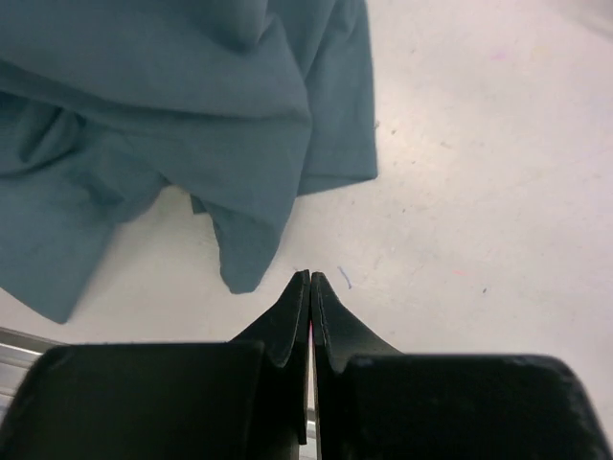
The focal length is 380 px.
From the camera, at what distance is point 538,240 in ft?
1.147

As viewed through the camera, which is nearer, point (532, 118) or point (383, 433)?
point (383, 433)

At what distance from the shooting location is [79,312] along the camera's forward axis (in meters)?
0.324

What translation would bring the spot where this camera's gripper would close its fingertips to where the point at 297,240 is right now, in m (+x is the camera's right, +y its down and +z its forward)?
(-0.013, -0.014, 0.179)

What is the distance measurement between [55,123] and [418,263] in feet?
1.043

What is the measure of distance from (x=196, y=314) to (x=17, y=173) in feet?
0.595

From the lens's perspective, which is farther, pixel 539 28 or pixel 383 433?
pixel 539 28

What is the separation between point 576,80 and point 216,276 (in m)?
0.355

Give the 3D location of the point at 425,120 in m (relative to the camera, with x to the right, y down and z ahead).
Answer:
(0.094, -0.098, 0.318)

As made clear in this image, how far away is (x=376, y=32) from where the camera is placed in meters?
0.301

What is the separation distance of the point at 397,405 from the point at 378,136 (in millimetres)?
307

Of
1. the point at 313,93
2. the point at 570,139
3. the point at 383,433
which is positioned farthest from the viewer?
the point at 570,139

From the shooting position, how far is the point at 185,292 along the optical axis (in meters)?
0.329

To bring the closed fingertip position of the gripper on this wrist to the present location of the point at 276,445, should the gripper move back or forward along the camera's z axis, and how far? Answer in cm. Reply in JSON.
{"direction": "back", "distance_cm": 9.3}

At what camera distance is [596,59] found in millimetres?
321

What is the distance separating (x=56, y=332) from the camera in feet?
1.068

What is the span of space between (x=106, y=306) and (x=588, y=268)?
17.67 inches

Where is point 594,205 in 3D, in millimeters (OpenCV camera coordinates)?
(262, -28, 348)

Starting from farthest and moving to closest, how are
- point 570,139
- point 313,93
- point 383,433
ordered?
point 570,139 > point 313,93 > point 383,433

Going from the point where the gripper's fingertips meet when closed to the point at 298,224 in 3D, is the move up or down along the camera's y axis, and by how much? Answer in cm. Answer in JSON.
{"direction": "up", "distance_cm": 2.8}

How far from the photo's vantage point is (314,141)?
31.2cm

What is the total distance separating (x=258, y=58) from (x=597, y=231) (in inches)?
13.66

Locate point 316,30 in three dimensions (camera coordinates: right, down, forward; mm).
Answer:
(2, -159, 290)

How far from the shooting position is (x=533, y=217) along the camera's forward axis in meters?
0.345

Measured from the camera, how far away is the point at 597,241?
0.356 metres

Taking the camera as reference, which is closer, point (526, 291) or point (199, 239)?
point (199, 239)

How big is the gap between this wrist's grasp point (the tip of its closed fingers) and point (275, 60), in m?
0.136
